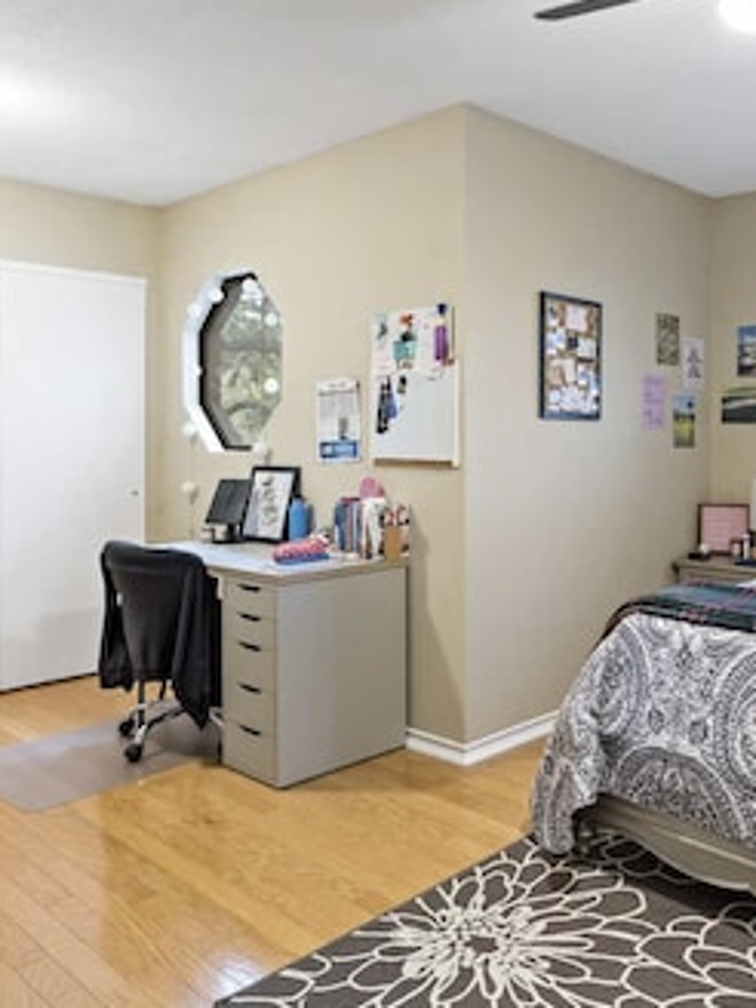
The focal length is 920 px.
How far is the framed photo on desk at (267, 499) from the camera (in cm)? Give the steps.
Opposite edges: (278, 464), (265, 542)
Physical size ≈ 35.8 cm
Apparent size = √((278 − 265)² + (542 − 464)²) = 79 px
Depth = focal length × physical size ÷ apparent size = 920 × 35.8 ÷ 79 = 416.9 cm
